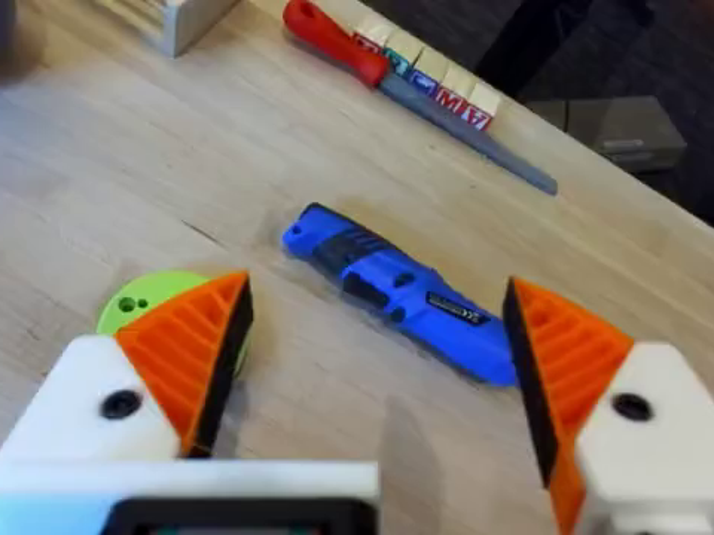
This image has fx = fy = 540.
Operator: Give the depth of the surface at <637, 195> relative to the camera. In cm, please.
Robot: 57.7 centimetres
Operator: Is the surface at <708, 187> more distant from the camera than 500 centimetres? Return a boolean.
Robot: false
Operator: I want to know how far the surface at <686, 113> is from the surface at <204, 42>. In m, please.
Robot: 2.455 metres
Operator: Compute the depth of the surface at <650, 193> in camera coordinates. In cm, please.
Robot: 58.5 centimetres
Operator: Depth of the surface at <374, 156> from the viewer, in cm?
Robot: 47.7 centimetres
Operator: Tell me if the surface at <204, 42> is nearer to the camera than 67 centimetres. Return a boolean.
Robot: true
